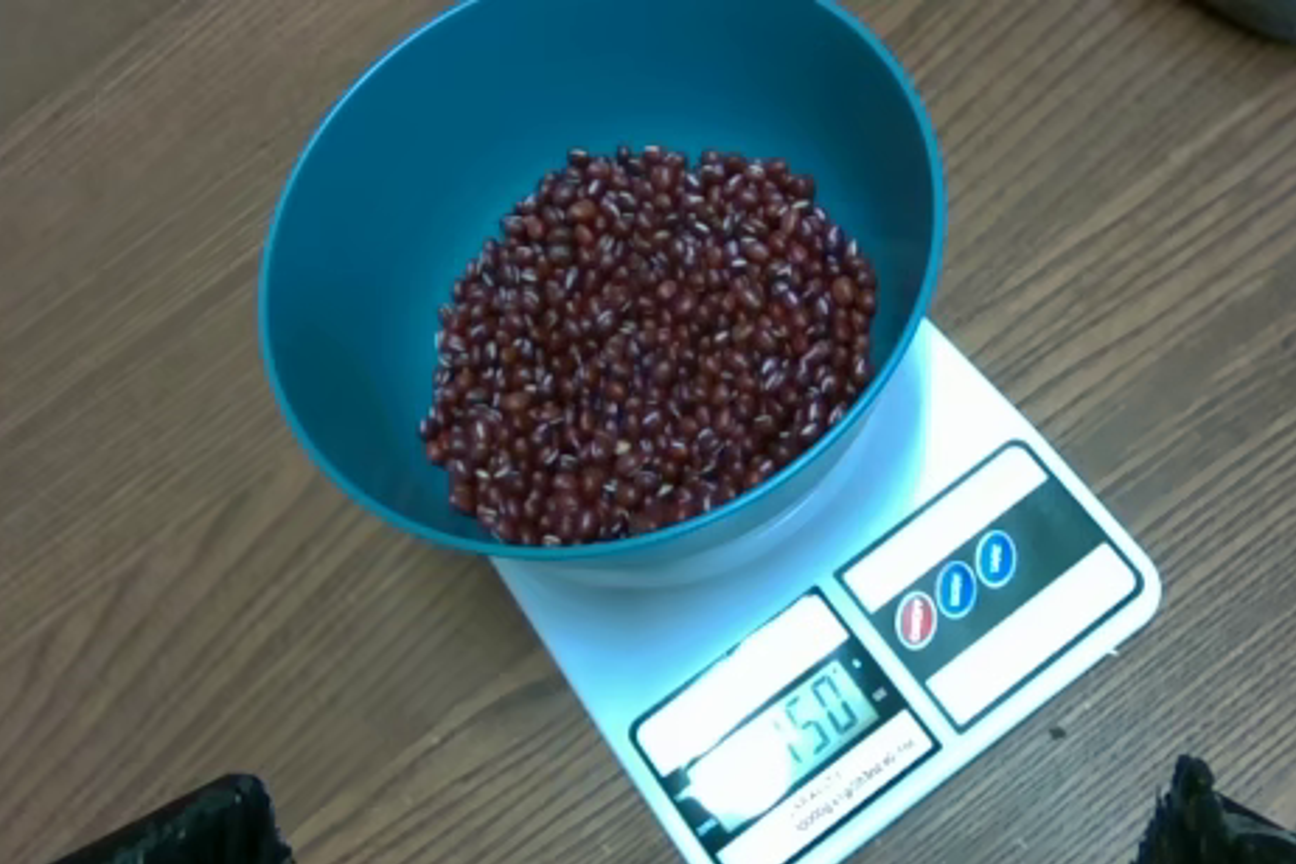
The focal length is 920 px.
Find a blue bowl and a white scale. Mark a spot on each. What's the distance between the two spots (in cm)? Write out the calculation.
Blue bowl: at (528, 79), depth ≈ 26.2 cm
White scale: at (795, 677), depth ≈ 25.5 cm
Offset in the image plane ≈ 18.7 cm
Depth offset = 26.2 − 25.5 = 0.7 cm
Total distance = √(offset in the image plane² + depth offset²) = √(18.7² + 0.7²) = 18.7 cm
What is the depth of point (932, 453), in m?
0.27
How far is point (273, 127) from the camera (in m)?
0.39
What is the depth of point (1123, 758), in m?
0.25
